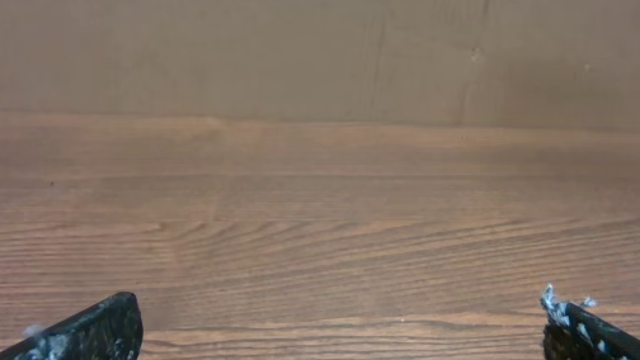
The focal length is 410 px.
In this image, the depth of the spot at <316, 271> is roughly 34.8 centimetres.
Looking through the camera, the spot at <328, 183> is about 47.0 centimetres away.
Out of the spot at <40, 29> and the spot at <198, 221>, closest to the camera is the spot at <198, 221>.
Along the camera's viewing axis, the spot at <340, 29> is 56.4 centimetres out.
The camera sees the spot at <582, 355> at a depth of 7.9 centimetres.
